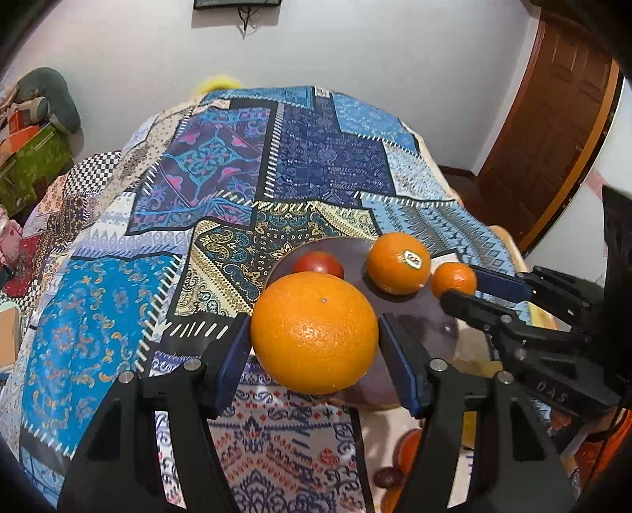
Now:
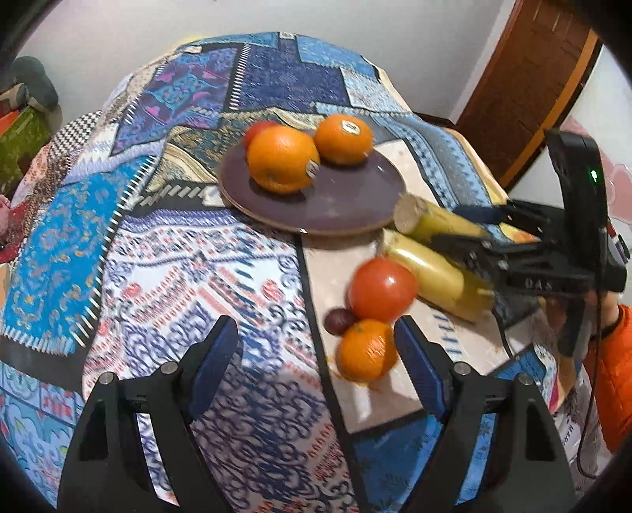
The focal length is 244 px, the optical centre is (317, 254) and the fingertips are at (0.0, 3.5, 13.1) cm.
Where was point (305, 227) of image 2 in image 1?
[364, 404]
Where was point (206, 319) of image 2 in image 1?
[268, 487]
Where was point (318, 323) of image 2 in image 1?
[369, 481]
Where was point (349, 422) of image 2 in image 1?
out of view
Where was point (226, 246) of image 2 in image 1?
[279, 413]
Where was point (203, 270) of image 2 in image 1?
[259, 441]
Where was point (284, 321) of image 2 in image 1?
[339, 483]
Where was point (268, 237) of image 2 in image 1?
[323, 403]
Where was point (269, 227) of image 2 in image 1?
[324, 394]
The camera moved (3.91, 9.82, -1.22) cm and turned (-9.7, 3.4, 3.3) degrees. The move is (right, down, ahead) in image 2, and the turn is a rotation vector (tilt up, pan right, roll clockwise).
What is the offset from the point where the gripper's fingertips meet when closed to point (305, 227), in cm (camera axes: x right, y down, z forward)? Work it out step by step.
In image 1: (364, 404)
Lens distortion: too large to triangulate
Estimated depth ≈ 17.8 cm
Right of the camera = (x - centre x) · depth / focal length = (305 - 317) · 17.8 / 244 = -0.9 cm
Down from the camera = (y - centre y) · depth / focal length = (227 - 254) · 17.8 / 244 = -2.0 cm
From the fingertips = (right, down, depth) - fingertips = (-0.9, -2.0, 17.8) - (0.0, 3.5, 13.1) = (-0.9, -5.5, 4.7) cm
Between the fingers? no
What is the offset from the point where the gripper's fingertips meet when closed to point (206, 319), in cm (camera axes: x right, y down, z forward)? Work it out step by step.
In image 1: (268, 487)
Lens distortion: too large to triangulate
Estimated depth ≈ 14.1 cm
Right of the camera ≈ -7.1 cm
Down from the camera ≈ 4.1 cm
From the fingertips = (right, down, depth) - fingertips = (-7.1, 4.1, 14.1) - (0.0, 3.5, 13.1) = (-7.1, 0.6, 1.0) cm
Between the fingers? no
